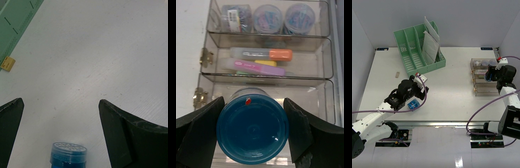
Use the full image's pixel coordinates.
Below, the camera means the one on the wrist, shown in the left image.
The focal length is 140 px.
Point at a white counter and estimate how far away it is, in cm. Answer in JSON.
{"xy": [96, 53], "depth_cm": 32.2}
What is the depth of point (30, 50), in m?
0.347
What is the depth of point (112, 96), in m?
0.295
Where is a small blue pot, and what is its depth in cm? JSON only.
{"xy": [68, 154], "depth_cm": 22.3}
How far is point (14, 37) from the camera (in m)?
0.337
